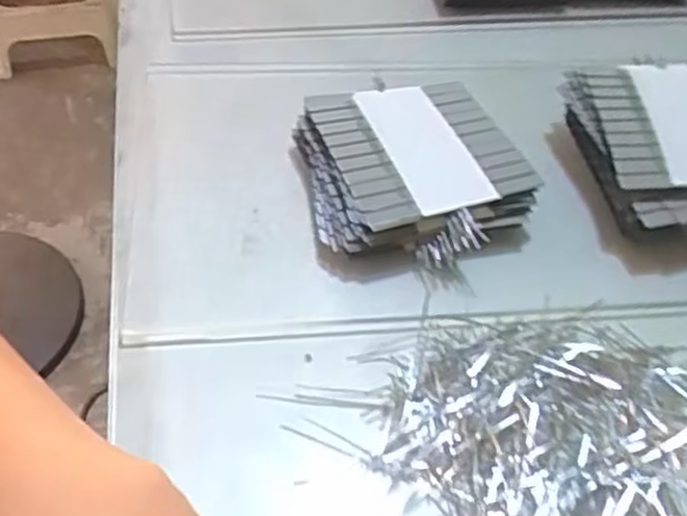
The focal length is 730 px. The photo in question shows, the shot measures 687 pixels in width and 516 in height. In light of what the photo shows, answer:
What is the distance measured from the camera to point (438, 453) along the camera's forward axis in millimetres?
247

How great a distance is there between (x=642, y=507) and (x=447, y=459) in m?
0.064

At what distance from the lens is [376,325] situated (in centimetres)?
28.0

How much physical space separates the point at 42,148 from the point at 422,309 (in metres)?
1.344

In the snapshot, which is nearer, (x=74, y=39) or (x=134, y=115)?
(x=134, y=115)

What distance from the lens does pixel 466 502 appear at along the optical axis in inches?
9.36

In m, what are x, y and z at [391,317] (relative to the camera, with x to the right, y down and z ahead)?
(0.018, 0.023, 0.282)

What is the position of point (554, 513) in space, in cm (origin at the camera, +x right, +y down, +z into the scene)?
(6.8, 8.2, 23.4)

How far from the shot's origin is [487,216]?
29.9 cm

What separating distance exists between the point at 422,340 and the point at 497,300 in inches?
1.45

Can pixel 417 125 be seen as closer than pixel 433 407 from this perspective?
No

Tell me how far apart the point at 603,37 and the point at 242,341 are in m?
0.287

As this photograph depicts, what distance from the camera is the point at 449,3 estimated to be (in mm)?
420

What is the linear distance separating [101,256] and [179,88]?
0.979 metres

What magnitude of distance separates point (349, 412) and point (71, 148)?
1308 millimetres

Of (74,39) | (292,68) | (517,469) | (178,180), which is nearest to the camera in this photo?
(517,469)

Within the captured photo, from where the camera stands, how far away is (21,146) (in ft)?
4.799

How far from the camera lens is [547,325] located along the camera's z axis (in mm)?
282

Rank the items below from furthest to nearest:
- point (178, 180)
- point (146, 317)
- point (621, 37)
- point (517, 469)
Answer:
point (621, 37), point (178, 180), point (146, 317), point (517, 469)

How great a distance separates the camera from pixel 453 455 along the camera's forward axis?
9.72 inches

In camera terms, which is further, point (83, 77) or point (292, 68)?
point (83, 77)

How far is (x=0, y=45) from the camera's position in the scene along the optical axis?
153.8cm

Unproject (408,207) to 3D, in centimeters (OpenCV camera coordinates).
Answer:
(2.6, -2.0, 29.2)
